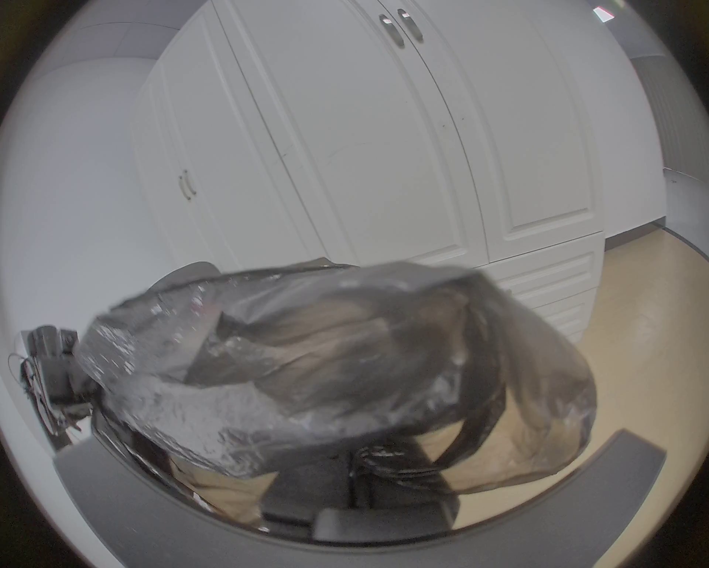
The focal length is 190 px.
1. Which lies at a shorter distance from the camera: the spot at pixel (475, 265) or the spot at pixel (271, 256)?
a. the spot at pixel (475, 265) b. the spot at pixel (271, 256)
a
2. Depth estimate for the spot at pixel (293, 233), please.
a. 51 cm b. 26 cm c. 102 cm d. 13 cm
a
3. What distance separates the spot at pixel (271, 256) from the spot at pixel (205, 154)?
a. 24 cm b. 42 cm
b
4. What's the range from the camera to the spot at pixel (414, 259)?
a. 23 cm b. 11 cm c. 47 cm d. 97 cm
c
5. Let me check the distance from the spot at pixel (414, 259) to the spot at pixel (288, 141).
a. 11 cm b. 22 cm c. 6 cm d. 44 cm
d
